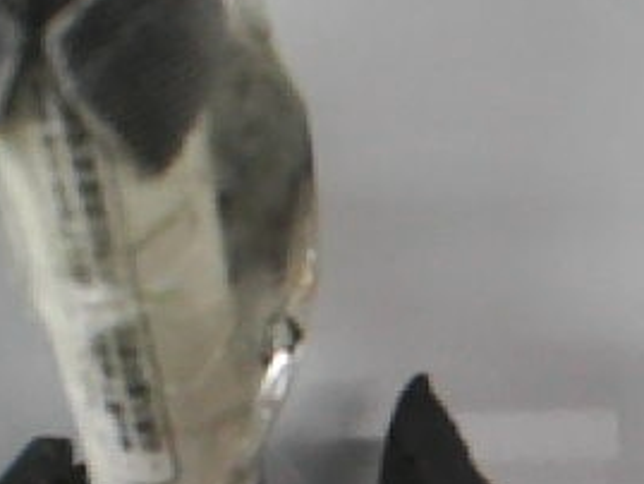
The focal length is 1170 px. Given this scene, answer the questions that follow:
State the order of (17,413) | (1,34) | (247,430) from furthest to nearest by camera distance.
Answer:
(17,413) > (247,430) > (1,34)

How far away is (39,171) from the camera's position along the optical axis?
0.259ft

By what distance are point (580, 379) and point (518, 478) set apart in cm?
1.4

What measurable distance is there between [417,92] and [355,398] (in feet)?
0.117

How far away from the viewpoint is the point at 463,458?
11.1cm

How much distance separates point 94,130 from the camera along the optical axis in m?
0.077

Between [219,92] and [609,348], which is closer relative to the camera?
[219,92]

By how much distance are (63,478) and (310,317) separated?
0.031 meters

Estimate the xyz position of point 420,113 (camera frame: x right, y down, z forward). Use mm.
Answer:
(9, -12, 114)

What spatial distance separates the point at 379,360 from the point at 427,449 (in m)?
0.016

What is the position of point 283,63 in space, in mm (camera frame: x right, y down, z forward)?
(-3, -16, 105)

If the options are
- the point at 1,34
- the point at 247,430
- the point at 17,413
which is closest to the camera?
the point at 1,34

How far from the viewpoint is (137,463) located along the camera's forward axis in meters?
0.096

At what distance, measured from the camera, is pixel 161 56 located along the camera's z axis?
7.6 cm

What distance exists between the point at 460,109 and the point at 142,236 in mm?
43

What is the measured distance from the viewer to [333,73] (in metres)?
0.110

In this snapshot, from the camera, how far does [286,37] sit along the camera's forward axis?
0.107 meters

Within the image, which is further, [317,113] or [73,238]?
[317,113]

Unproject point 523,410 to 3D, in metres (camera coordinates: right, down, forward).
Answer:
(0.023, 0.019, 0.134)

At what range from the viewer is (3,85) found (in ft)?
0.246

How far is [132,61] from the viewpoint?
2.96 inches

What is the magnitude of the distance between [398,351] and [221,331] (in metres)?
0.039

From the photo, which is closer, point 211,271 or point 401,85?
point 211,271
